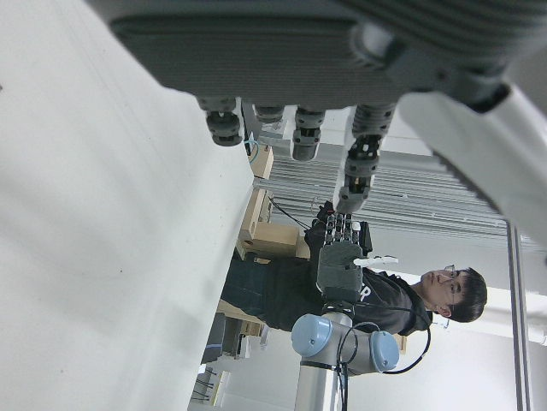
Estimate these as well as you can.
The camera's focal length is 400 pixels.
Give the depth of pixel [132, 220] relative to the camera.
(a) 71.6 centimetres
(b) 34.1 centimetres
=> (a)
Give the depth of pixel [215, 197] relative to the camera.
(a) 78.7 centimetres
(b) 111.6 centimetres
=> (b)
Give the depth of pixel [79, 199] relative to the camera.
(a) 57.3 centimetres
(b) 13.2 centimetres
(c) 21.5 centimetres
(d) 35.1 centimetres
=> (a)
Give the depth of pixel [155, 140] relative to the camera.
(a) 29.9 centimetres
(b) 75.6 centimetres
(c) 47.6 centimetres
=> (b)
Give the depth of pixel [271, 75] relative to the camera.
(a) 13.1 centimetres
(b) 8.8 centimetres
=> (b)
